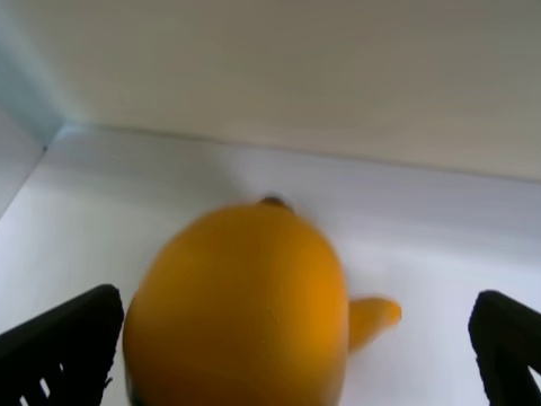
- distance camera to the surface at (524,347) (cm): 7.6
- distance camera to the surface at (313,123) (cm): 22.9
- distance camera to the surface at (134,116) (cm): 26.9
- distance camera to the surface at (462,258) (cm): 20.9
- distance camera to the surface at (337,50) (cm): 18.2
- distance camera to the surface at (384,385) (cm): 18.1
- depth at the surface at (347,371) (cm): 18.6
